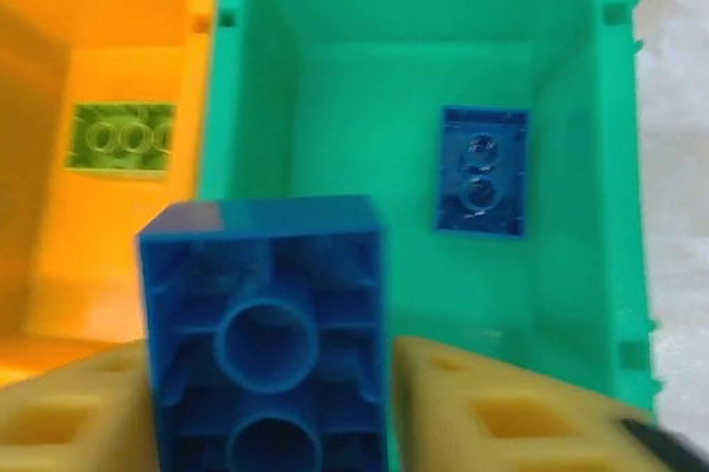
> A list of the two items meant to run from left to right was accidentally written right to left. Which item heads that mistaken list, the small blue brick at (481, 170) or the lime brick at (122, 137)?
the small blue brick
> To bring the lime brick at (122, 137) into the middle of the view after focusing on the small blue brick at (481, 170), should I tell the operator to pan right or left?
left
